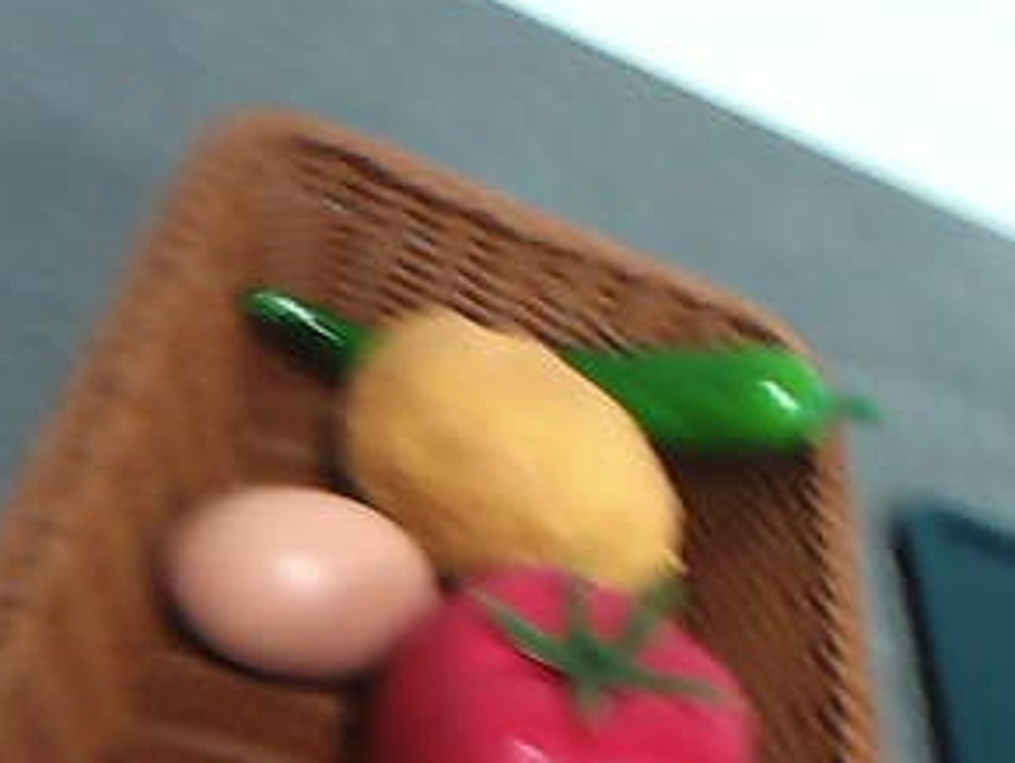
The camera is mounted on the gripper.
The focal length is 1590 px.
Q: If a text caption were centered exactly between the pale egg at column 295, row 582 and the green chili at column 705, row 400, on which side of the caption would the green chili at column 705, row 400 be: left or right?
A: right
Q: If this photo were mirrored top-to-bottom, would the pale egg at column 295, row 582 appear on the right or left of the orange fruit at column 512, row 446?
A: left
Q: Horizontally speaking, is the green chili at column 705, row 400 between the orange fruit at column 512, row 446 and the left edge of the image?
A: no
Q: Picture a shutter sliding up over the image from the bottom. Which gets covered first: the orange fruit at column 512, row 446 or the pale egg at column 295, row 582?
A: the pale egg
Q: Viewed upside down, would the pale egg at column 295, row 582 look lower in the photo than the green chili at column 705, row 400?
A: no
